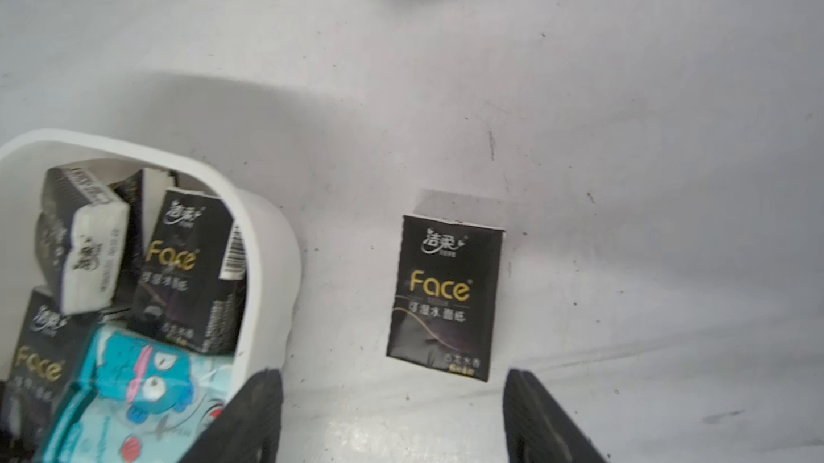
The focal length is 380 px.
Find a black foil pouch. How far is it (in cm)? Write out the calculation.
Location: (450, 255)
Endpoints: (396, 291), (495, 304)
Apparent size = sqrt((495 - 396)^2 + (304 - 291)^2) = 100 px
True size ≈ 4.3 cm
Distance from the camera = focal length * true size / apparent size = 380 * 4.3 / 100 = 16.3 cm
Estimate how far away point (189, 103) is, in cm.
23.4
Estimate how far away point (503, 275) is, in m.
0.19
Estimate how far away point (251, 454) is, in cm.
7.8
